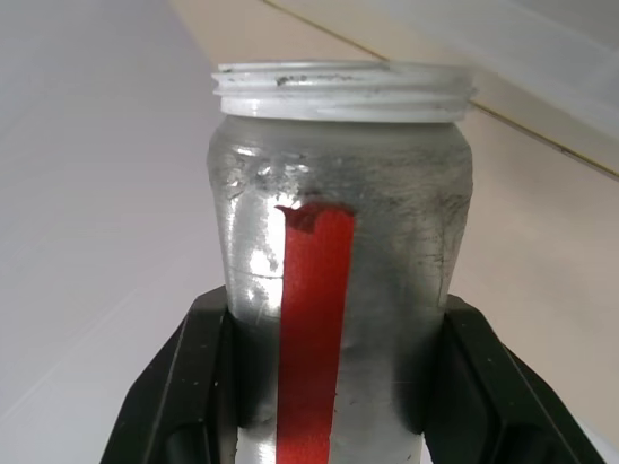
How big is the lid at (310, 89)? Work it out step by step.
Real size: about 3.8 cm
Opposite edges: (217, 88), (471, 93)
Apparent size = sqrt((471 - 217)^2 + (93 - 88)^2) = 254 px
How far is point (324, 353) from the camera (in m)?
0.07
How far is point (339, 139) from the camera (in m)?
0.06
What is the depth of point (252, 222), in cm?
6.6
